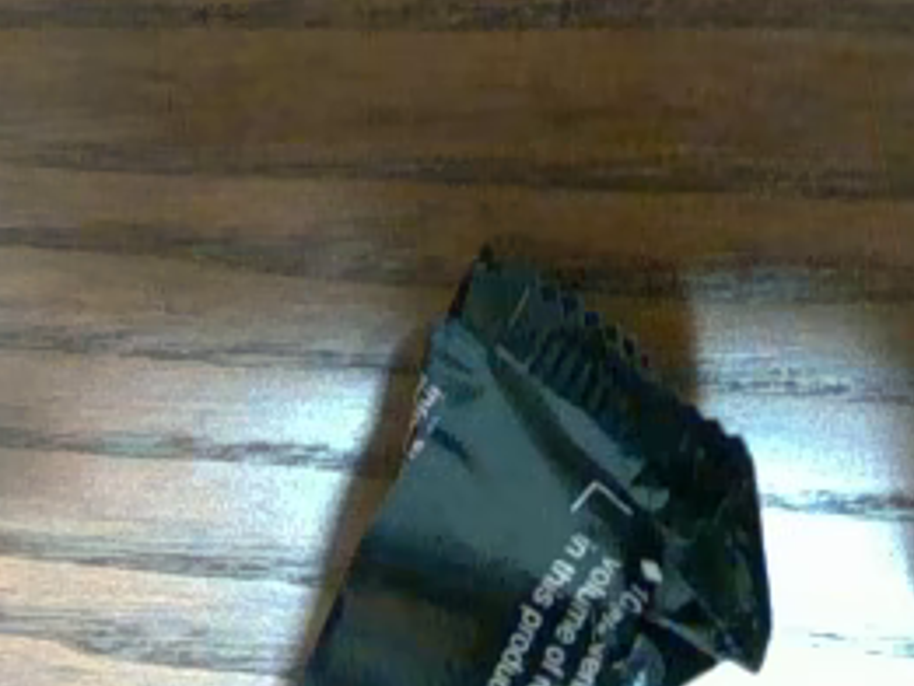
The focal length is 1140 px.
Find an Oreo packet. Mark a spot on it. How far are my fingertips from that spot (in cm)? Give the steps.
Where the fingertips would meet: at (413, 619), depth ≈ 9.5 cm
Oreo packet: at (551, 586), depth ≈ 8.1 cm
Ahead = object depth − fingertip depth = 8.1 − 9.5 = -1.4 cm
Right of the fingertips ≈ 1.0 cm
Down from the fingertips ≈ -0.8 cm
Total distance = √(ahead² + right² + down²) = √((-1.4)² + 1.0² + (-0.8)²) = 1.9 cm
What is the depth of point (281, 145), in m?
0.091
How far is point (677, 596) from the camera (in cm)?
7.9
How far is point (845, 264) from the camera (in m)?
0.090
